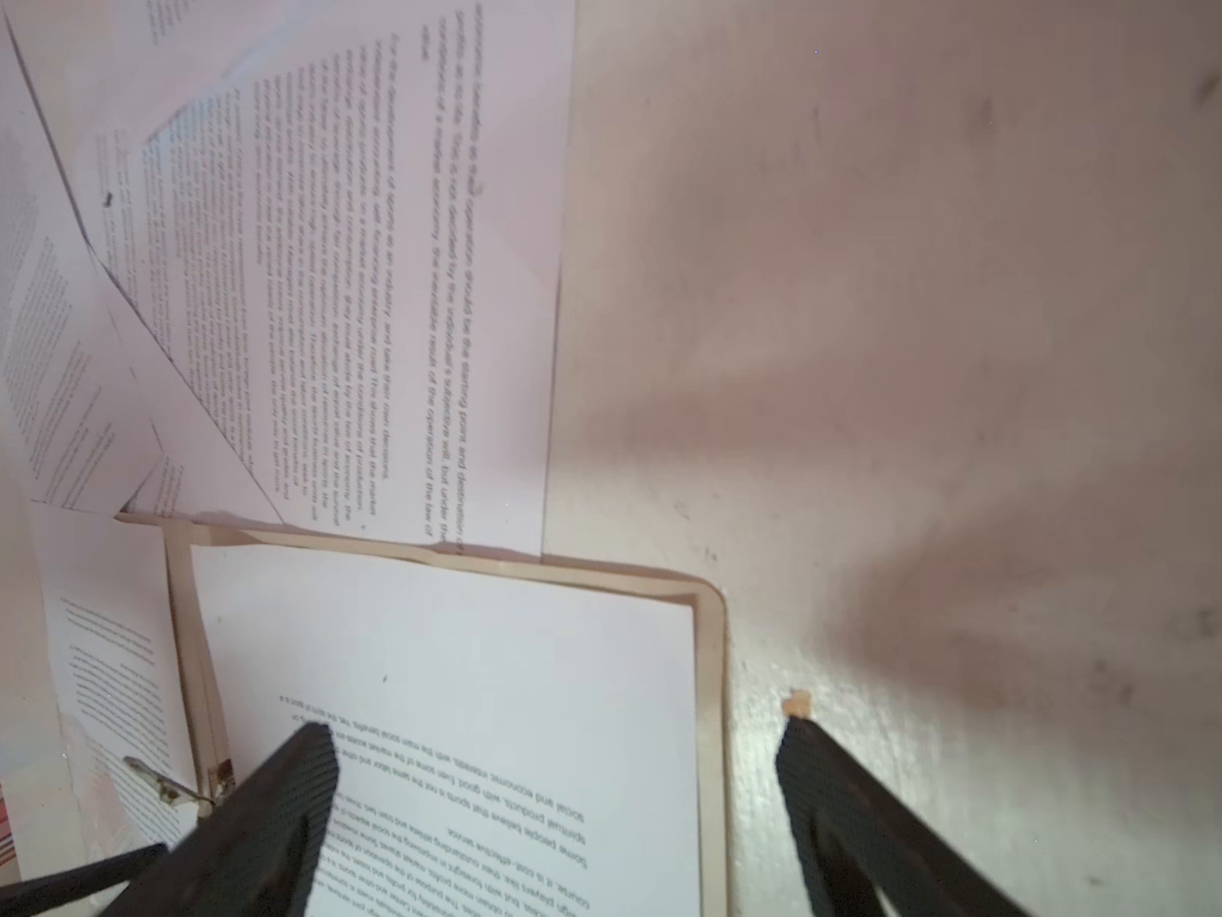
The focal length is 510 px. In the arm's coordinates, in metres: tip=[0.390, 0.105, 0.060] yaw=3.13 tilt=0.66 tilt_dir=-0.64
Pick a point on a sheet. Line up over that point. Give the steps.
Sheet: pixel (504, 698)
Where the gripper would land: (639, 649)
Offset right in the image ~ -0.044 m
Offset up in the image ~ -0.026 m
Image right, in the arm's axes = (cos(yaw), sin(yaw)) = (cos(3.13), sin(3.13)) = (-1.000, 0.012)
Image up, in the arm's axes = (-sin(yaw), cos(yaw)) = (-0.012, -1.000)
Move = offset right * image right + offset up * image up = -0.044 * (-1.000, 0.012) + (-0.026) * (-0.012, -1.000) = (0.044, 0.025) m
New position = tip + move = (0.390, 0.105) + (0.044, 0.025) = (0.434, 0.130) m
Length of the move = sqrt(0.044**2 + 0.025**2) = 0.051 m
Lined up already (within 0.02 m)? 0.051 >= 0.02, so no
